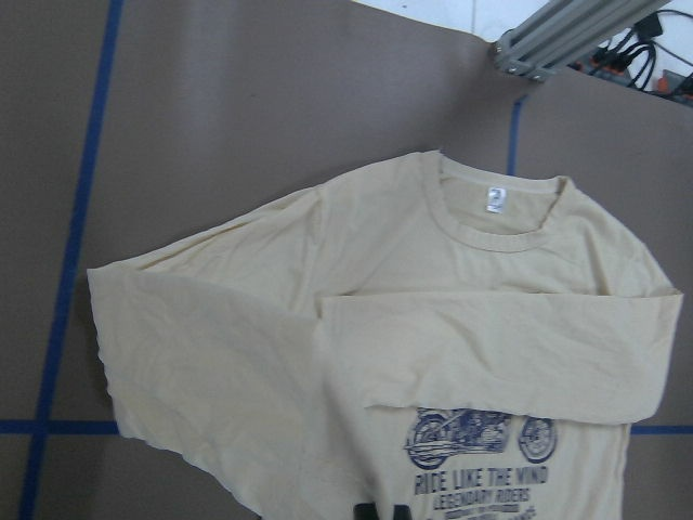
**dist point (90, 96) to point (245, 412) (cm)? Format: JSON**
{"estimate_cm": 27.4}

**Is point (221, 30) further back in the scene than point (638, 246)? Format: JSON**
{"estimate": false}

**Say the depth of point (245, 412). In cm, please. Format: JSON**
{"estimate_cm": 38.0}

